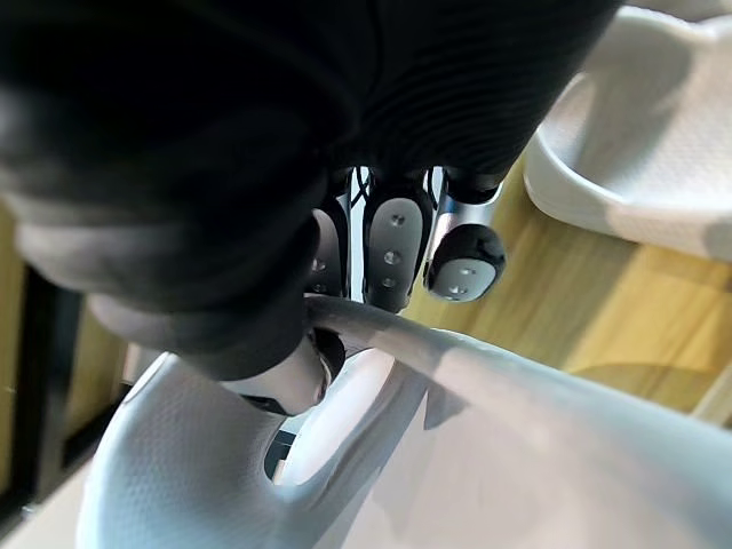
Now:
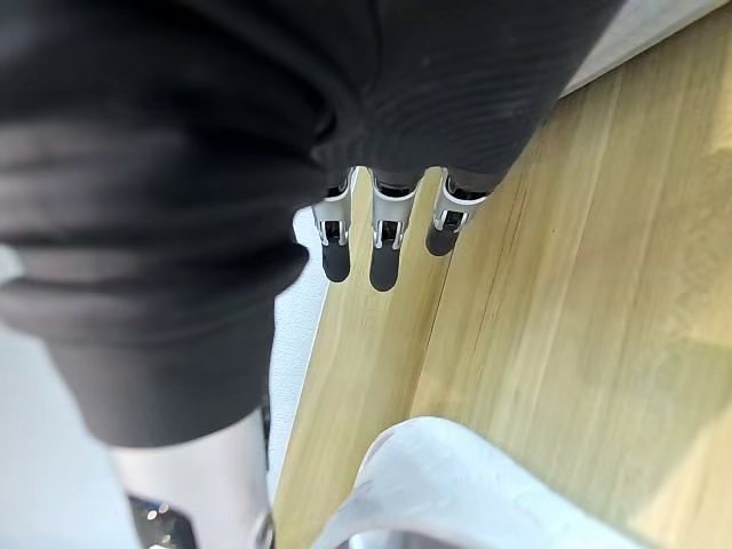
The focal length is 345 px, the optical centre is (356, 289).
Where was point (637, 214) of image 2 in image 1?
[561, 310]
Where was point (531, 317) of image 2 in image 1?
[510, 337]
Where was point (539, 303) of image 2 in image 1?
[515, 332]
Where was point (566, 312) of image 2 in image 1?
[522, 343]
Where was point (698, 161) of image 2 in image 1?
[586, 299]
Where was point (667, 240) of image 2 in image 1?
[563, 330]
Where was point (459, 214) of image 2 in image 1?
on the gripper
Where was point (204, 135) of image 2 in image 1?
on the gripper
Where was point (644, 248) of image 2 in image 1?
[556, 328]
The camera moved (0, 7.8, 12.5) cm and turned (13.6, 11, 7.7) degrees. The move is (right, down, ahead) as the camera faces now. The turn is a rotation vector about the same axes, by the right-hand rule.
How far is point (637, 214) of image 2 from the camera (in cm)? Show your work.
Match in image 1: (561, 310)
Lens distortion: small
With the camera's turn undone = (561, 310) rotated by (-13.6, -11, -7.7) degrees = (491, 367)
Disparity in y = 367 - 214 = 153 px
Pixels from centre = 367 - 289 = 78 px
Depth = (focal length * move down - pixels from centre * move ahead) / disparity = (345 * 7.8 - 78 * 12.5) / 153 = (2691 - 975) / 153 = 1716 / 153 = 11.2 cm
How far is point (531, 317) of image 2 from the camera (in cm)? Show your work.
Match in image 1: (510, 337)
Lens distortion: small
With the camera's turn undone = (510, 337) rotated by (-13.6, -11, -7.7) degrees = (452, 402)
Disparity in y = 402 - 317 = 85 px
Pixels from centre = 402 - 289 = 113 px
Depth = (focal length * move down - pixels from centre * move ahead) / disparity = (345 * 7.8 - 113 * 12.5) / 85 = (2691 - 1412.5) / 85 = 1278.5 / 85 = 15.0 cm
